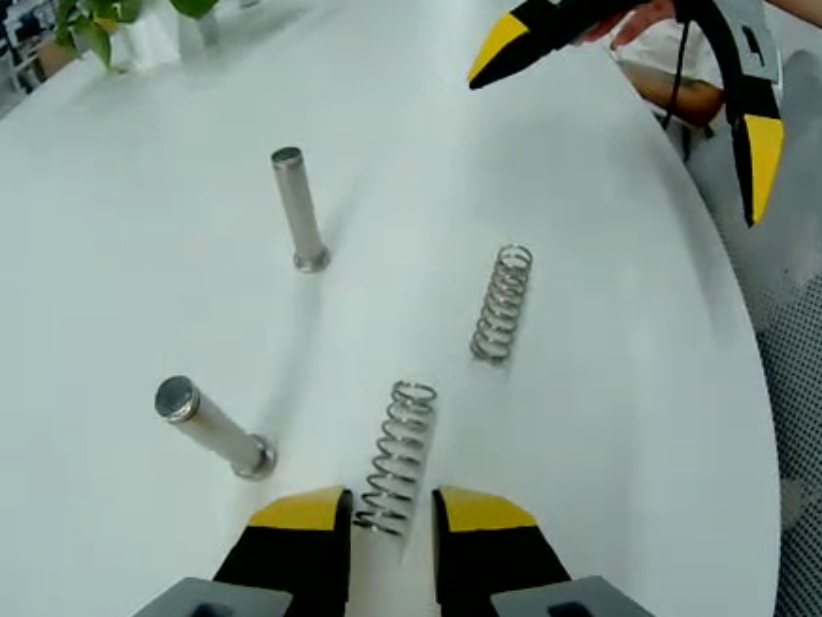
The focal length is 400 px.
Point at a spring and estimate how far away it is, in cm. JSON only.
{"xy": [396, 472], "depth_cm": 12.9}
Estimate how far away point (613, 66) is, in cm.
34.4
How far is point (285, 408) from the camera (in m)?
0.144
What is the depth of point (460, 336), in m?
0.157
